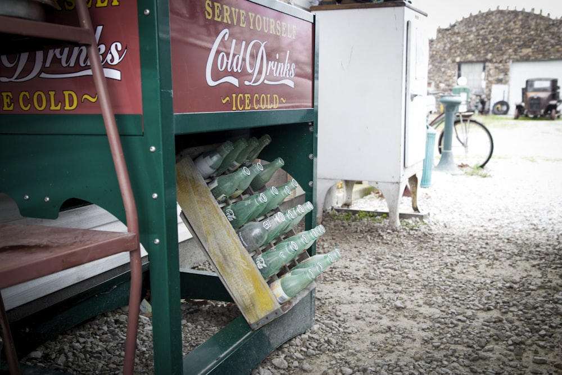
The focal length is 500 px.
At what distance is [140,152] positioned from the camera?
4.40 ft

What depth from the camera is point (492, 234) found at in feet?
13.0

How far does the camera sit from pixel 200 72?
149cm

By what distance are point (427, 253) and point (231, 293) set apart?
82.4 inches

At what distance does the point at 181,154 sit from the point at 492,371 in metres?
1.46

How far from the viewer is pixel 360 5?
3750 millimetres

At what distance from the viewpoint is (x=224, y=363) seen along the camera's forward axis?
166 cm

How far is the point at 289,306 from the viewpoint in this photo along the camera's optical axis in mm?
1844

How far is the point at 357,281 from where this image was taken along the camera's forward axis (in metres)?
2.99

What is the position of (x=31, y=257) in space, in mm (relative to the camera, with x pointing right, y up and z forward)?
(-537, -150, 1077)

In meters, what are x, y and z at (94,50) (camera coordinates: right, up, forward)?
(-0.46, 0.33, 1.22)

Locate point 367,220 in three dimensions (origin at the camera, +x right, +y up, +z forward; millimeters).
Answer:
(750, -287, 4324)

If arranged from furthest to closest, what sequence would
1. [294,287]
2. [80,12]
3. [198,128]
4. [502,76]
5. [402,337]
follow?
[502,76] → [402,337] → [294,287] → [198,128] → [80,12]

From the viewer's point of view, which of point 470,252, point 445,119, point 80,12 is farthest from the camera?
point 445,119

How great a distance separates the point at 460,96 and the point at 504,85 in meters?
19.2

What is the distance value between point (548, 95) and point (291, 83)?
19260 millimetres

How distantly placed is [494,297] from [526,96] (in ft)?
60.6

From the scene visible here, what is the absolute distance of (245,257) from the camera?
1.77 m

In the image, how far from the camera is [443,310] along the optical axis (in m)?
2.55

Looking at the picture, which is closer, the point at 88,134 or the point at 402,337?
the point at 88,134

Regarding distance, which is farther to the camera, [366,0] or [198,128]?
[366,0]

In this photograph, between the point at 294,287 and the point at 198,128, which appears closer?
the point at 198,128

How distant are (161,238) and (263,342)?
29.9 inches
